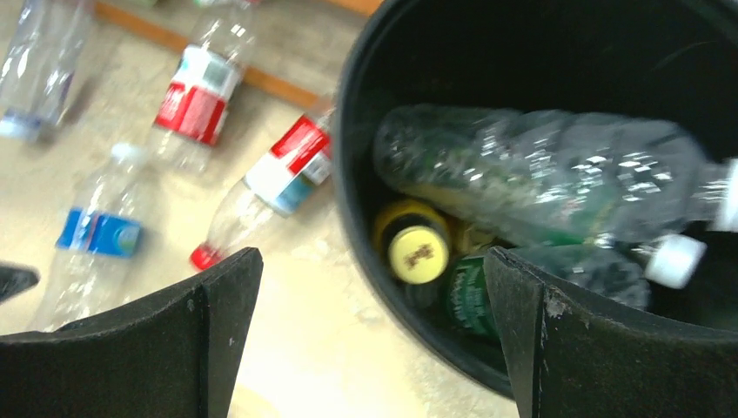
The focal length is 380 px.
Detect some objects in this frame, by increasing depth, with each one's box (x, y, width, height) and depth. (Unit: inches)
- bottle with blue label: [30, 143, 123, 189], 14.0 in
- bottle with red label: [191, 96, 142, 174], 14.5 in
- bottle with red label: [148, 0, 112, 174], 14.9 in
- clear plastic bottle: [0, 0, 95, 142], 15.9 in

